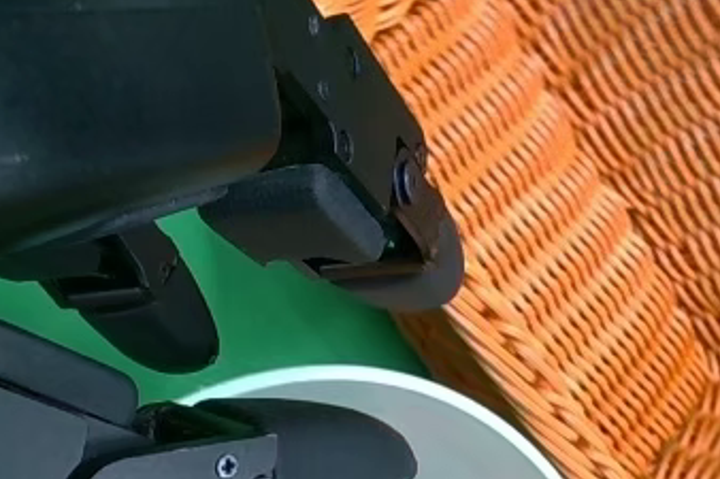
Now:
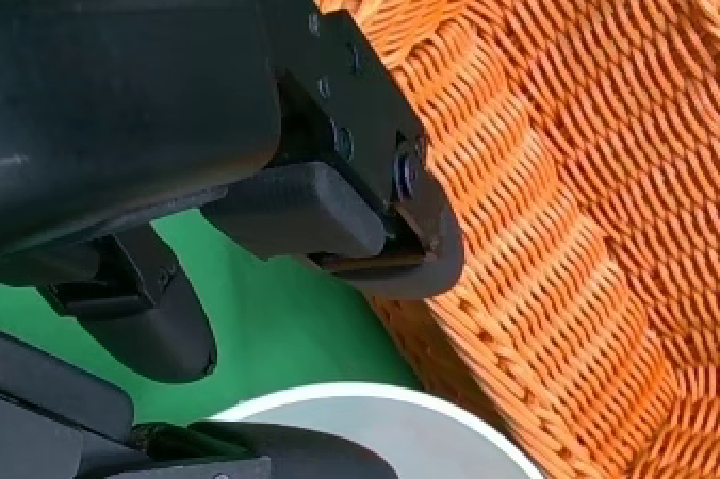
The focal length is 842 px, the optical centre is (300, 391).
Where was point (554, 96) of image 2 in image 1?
[571, 55]
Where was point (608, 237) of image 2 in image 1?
[631, 208]
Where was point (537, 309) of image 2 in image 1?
[554, 287]
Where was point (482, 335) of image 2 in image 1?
[486, 312]
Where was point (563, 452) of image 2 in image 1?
[579, 442]
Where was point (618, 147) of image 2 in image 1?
[642, 109]
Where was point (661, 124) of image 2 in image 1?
[689, 82]
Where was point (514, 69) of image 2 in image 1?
[526, 25]
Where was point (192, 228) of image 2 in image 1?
hidden
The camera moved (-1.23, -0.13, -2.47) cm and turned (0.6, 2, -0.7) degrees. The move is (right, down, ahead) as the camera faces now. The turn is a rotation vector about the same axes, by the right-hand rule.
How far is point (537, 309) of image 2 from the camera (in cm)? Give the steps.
Same point in image 1: (554, 287)
Lens distortion: small
Corrected for the turn = (554, 287) rotated by (-0.6, -2, 0.7) degrees = (523, 300)
Shift in x = 523 - 537 = -14 px
Pixels from centre = 523 - 300 = 223 px
Depth = (focal length × move right - pixels from centre × move ahead) / shift = (842 × (-1.23) - 223 × (-2.47)) / (-14) = (-1035.66 - (-550.81)) / (-14) = -484.85 / (-14) = 34.6 cm
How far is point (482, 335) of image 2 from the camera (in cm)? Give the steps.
Same point in image 1: (486, 312)
Lens distortion: small
Corrected for the turn = (486, 312) rotated by (-0.6, -2, 0.7) degrees = (456, 323)
Shift in x = 456 - 482 = -26 px
Pixels from centre = 456 - 300 = 156 px
Depth = (focal length × move right - pixels from centre × move ahead) / shift = (842 × (-1.23) - 156 × (-2.47)) / (-26) = (-1035.66 - (-385.32)) / (-26) = -650.34 / (-26) = 25.0 cm
